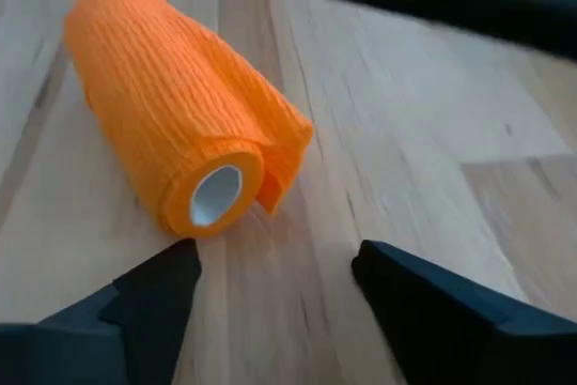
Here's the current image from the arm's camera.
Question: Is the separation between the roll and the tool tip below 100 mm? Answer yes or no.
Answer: yes

